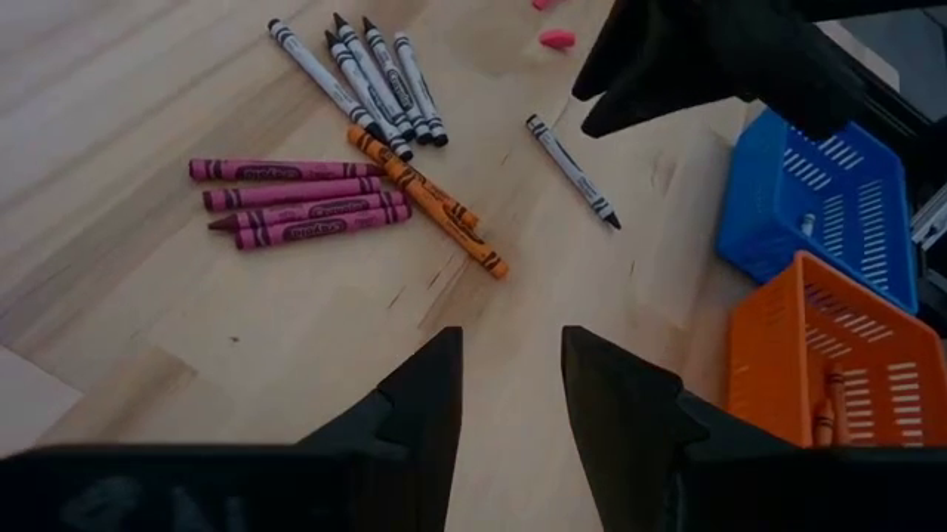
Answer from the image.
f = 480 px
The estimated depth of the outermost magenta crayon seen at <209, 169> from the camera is 21.3 cm.
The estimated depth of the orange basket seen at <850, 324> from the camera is 29.3 cm.
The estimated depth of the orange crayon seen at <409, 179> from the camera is 24.4 cm.
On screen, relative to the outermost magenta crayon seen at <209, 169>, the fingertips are lower.
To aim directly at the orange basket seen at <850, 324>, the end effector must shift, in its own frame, down.
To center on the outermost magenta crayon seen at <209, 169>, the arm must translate left.
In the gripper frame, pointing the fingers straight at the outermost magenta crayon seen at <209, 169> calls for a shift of 13.0 cm left and 2.5 cm up.
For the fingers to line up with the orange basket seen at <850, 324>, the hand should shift 22.0 cm right.
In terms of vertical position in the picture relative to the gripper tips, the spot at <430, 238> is further up.
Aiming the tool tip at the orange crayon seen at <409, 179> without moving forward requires 4.5 cm left and 1.6 cm up.
